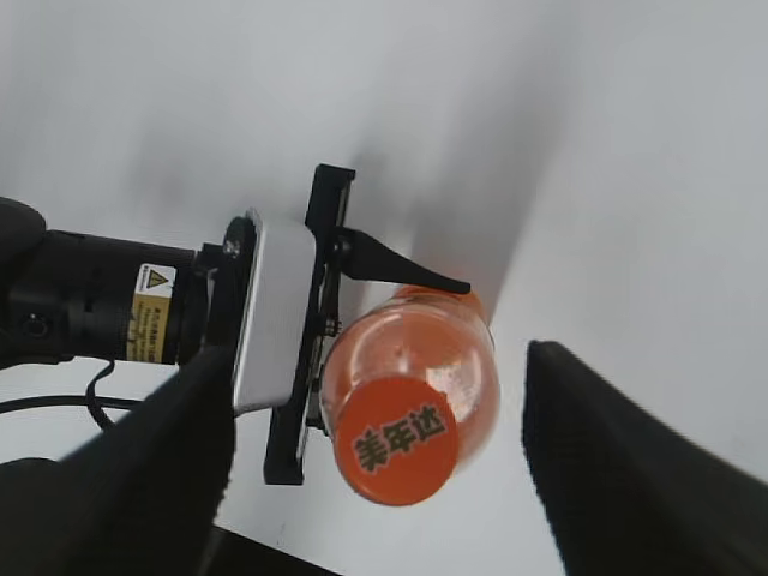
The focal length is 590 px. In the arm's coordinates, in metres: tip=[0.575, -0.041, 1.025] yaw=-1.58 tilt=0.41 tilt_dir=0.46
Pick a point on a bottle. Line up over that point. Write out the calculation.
Bottle: pixel (409, 393)
Going straight down, the gripper lands at: (417, 332)
Offset right in the image ≈ 0.003 m
Offset up in the image ≈ -0.007 m
Image right, in the arm's axes = (cos(yaw), sin(yaw)) = (cos(-1.58), sin(-1.58)) = (-0.009, -1.000)
Image up, in the arm's axes = (-sin(yaw), cos(yaw)) = (1.000, -0.009)
Move = offset right × image right + offset up × image up = 0.003 × (-0.009, -1.000) + (-0.007) × (1.000, -0.009) = (-0.007, -0.003) m
Goal = tip + move = (0.575, -0.041) + (-0.007, -0.003) = (0.568, -0.044) m
Length of the move = √((-0.007)² + (-0.003)²) = 0.008 m
Lined up to begin with (within 0.02 m)? 0.008 < 0.02, so yes
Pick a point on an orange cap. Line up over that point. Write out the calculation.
Orange cap: pixel (396, 438)
Going straight down, the gripper lands at: (417, 332)
Offset right in the image ≈ 0.000 m
Offset up in the image ≈ -0.017 m
Image right, in the arm's axes = (cos(yaw), sin(yaw)) = (cos(-1.58), sin(-1.58)) = (-0.009, -1.000)
Image up, in the arm's axes = (-sin(yaw), cos(yaw)) = (1.000, -0.009)
Move = offset right × image right + offset up × image up = 0.000 × (-0.009, -1.000) + (-0.017) × (1.000, -0.009) = (-0.017, 0.000) m
Goal = tip + move = (0.575, -0.041) + (-0.017, 0.000) = (0.558, -0.041) m
Length of the move = √((-0.017)² + 0.000²) = 0.017 m
Lined up to begin with (within 0.02 m)? 0.017 < 0.02, so yes
